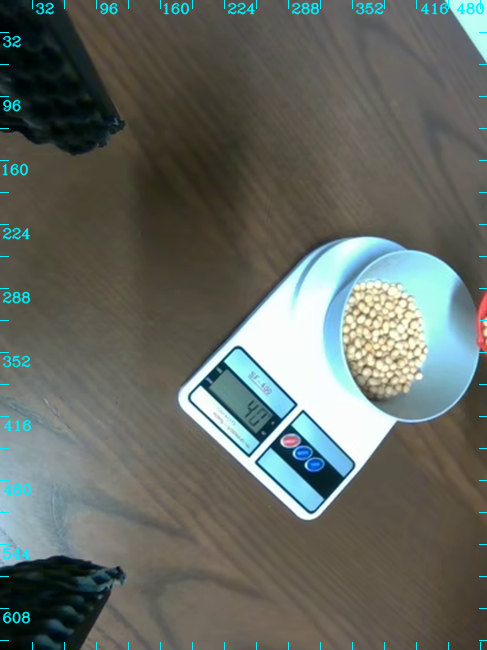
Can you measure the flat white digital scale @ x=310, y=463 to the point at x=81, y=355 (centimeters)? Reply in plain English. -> approx 19.3 cm
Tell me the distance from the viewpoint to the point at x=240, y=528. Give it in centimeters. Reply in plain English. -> Depth: 33.8 cm.
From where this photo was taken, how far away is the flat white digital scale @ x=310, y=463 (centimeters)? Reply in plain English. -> Depth: 34.3 cm.
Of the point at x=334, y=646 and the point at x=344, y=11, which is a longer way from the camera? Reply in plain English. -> The point at x=344, y=11 is further.
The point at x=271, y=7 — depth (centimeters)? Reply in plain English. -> Close to 38.9 cm.
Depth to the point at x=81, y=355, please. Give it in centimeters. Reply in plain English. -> 31.1 cm, roughly.
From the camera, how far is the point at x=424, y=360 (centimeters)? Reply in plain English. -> Around 35.5 cm.
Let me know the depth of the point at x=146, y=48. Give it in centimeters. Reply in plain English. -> Depth: 34.9 cm.
